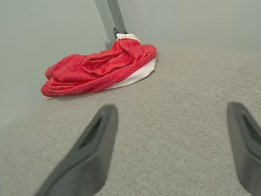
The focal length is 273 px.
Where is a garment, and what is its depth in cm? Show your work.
Location: (98, 67)
Edge pixels: (43, 94), (153, 46)
Size in the image = sqrt((153 - 43)^2 + (94 - 46)^2) = 120 px
True size ≈ 22.2 cm
Distance = focal length * true size / size in the image = 273 * 22.2 / 120 = 50.5 cm
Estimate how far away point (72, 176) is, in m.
0.076
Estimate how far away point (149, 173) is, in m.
0.272
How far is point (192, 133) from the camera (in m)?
0.303
